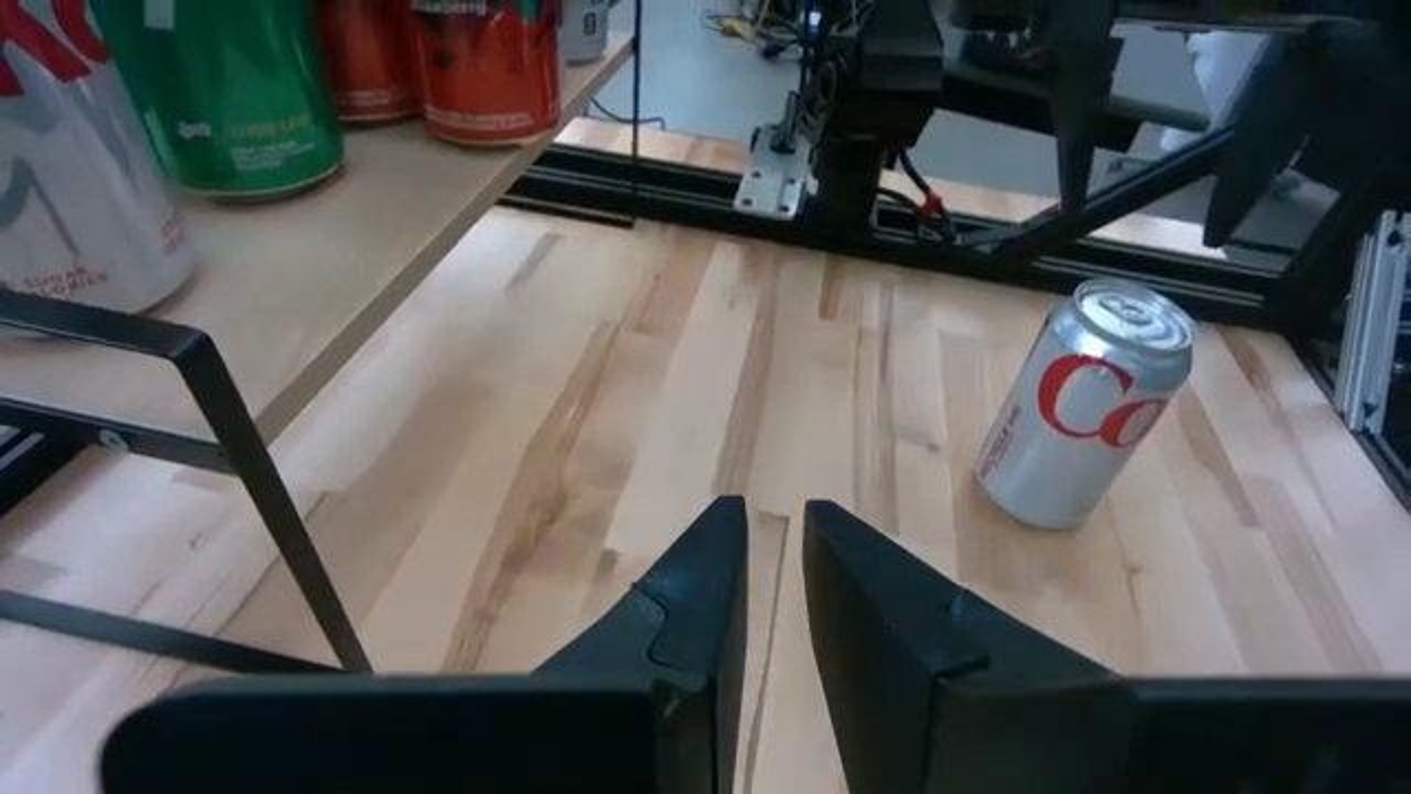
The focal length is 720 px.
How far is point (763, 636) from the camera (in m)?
0.322
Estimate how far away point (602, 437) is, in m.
0.402
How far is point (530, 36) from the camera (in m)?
0.302
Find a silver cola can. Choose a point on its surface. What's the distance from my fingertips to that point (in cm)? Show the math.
Where the fingertips would meet: at (778, 528), depth ≈ 11.0 cm
Silver cola can: at (1085, 409), depth ≈ 33.0 cm
Ahead = object depth − fingertip depth = 33.0 − 11.0 = 22.0 cm
Right of the fingertips ≈ 16.3 cm
Down from the fingertips ≈ -1.7 cm
Distance = √(ahead² + right² + down²) = √(22.0² + 16.3² + (-1.7)²) = 27.4 cm
